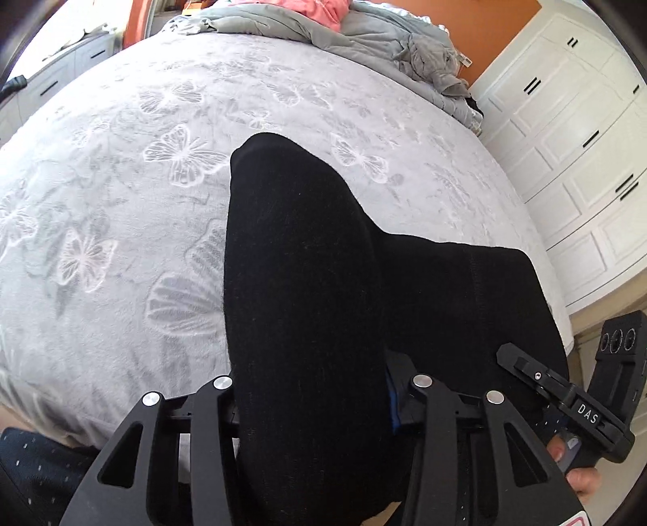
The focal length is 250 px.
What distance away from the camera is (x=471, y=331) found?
0.159 meters

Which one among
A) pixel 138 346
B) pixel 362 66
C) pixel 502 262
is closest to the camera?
pixel 138 346

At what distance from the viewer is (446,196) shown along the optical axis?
0.453m

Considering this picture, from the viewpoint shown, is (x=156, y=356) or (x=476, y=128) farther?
(x=476, y=128)

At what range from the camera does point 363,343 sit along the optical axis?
8.1cm

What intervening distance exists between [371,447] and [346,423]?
12 mm

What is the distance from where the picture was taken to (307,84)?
466 mm

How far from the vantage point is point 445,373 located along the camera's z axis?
0.148 m

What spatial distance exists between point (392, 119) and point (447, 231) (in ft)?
1.201

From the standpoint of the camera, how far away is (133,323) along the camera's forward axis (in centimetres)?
14.8

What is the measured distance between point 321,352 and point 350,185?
0.966 ft

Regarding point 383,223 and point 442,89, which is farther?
point 442,89

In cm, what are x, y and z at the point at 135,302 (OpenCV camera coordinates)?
(-15.0, 2.3, 15.6)

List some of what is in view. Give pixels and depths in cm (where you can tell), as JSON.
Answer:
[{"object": "pink pillow", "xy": [316, 12]}, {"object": "grey butterfly-print bed", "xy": [121, 202], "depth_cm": 17.9}]

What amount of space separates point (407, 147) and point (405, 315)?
462mm

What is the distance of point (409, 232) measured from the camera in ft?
1.095

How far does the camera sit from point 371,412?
0.068m

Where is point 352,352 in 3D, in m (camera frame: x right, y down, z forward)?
(0.009, 0.025, 0.077)
